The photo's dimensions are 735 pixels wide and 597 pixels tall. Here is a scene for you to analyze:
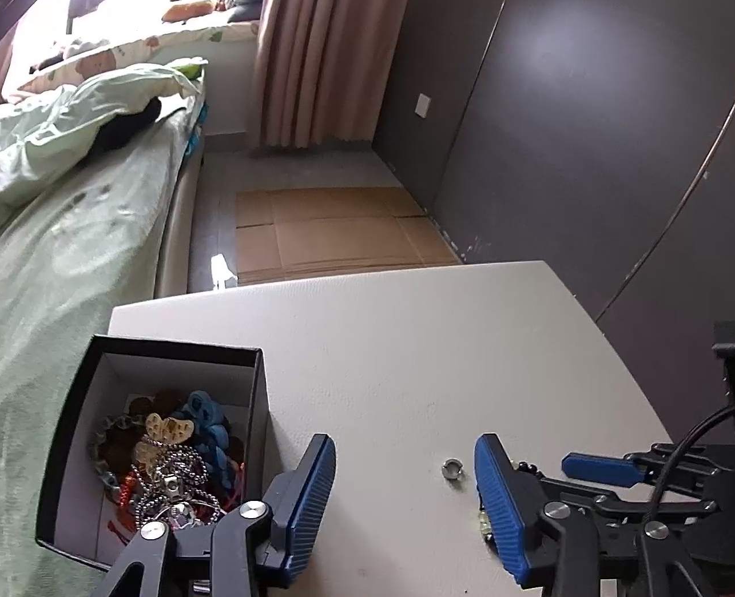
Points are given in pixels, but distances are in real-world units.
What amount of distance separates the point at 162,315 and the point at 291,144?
4.747 feet

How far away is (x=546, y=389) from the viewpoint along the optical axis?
24.5 cm

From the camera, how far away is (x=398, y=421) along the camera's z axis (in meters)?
0.211

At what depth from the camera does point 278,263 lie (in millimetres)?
979

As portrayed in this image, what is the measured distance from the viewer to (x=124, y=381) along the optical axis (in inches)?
6.63

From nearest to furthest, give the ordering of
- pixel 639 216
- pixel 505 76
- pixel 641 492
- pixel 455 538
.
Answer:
pixel 455 538 → pixel 641 492 → pixel 639 216 → pixel 505 76

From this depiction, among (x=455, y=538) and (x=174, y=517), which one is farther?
(x=455, y=538)

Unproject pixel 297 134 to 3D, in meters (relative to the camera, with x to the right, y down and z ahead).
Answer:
(-0.321, -0.740, 1.441)

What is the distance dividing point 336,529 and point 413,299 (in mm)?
190

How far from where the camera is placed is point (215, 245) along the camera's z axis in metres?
1.004

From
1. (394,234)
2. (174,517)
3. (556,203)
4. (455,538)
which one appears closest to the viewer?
(174,517)

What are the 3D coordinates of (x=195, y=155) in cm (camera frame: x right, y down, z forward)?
(-55.1, -47.1, 97.0)

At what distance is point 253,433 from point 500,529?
0.107 m

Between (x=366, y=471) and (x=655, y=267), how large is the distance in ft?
2.108

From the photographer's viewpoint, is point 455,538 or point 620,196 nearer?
point 455,538

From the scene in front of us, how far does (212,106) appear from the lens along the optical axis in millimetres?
1325

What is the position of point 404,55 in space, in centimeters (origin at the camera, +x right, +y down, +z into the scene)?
(12.6, -108.3, 128.0)

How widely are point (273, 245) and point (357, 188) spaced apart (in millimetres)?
496

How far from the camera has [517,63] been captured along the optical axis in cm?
74.1

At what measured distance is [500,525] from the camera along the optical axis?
0.072m

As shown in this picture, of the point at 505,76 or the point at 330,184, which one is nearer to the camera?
the point at 505,76

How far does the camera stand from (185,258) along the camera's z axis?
737mm

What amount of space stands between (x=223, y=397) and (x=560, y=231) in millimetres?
784
